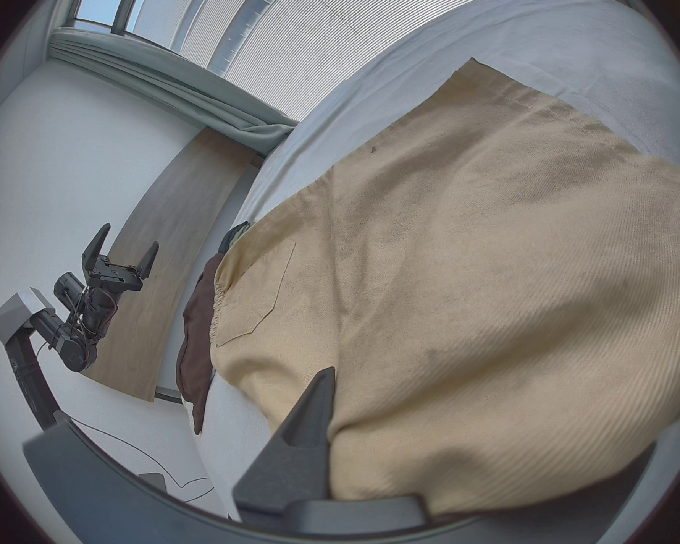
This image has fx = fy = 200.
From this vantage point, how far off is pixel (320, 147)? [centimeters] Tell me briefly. It's about 36.7 centimeters away.
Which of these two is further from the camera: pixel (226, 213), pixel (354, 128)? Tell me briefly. Looks like pixel (226, 213).
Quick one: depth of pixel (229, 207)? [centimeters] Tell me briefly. About 96.7 centimeters.
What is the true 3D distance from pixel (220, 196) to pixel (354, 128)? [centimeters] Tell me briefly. About 95.9 centimeters, straight-line.
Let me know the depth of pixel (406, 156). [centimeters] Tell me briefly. 15.8 centimeters, roughly.
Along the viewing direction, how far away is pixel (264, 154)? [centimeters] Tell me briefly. Pixel (264, 154) sits about 112.3 centimeters away.
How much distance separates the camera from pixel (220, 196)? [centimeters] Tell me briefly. It's about 94.0 centimeters away.
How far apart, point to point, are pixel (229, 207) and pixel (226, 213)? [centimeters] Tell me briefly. I'd say 4.4 centimeters.
